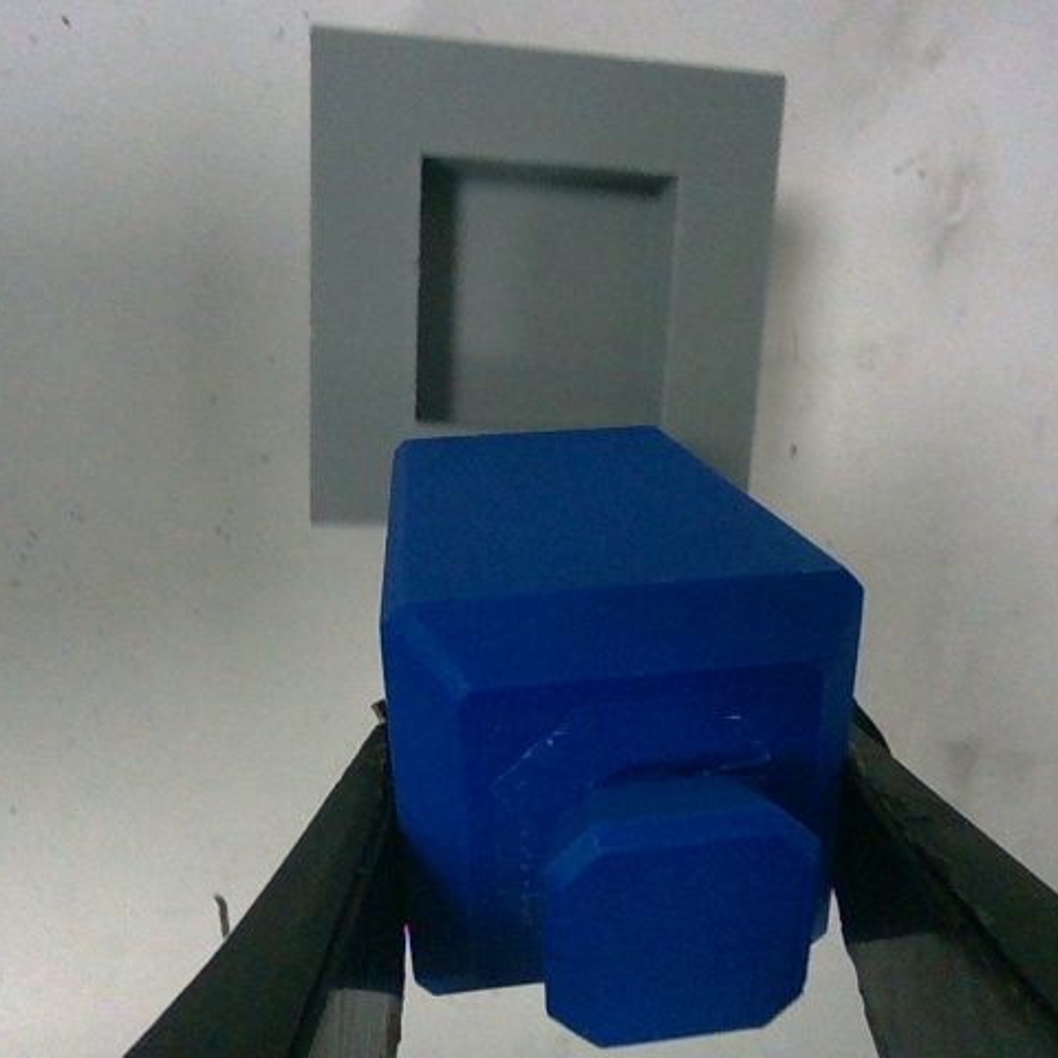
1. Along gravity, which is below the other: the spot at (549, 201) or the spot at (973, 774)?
spot at (973, 774)
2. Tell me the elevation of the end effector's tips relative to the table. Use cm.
16.2
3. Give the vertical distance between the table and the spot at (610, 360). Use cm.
7.1
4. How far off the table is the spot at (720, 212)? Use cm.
8.0
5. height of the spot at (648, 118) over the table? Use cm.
8.2
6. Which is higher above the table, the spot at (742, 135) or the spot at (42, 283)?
spot at (742, 135)
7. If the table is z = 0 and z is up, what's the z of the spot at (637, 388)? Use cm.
7.5
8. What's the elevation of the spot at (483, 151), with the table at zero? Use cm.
8.2
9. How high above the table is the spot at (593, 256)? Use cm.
6.9
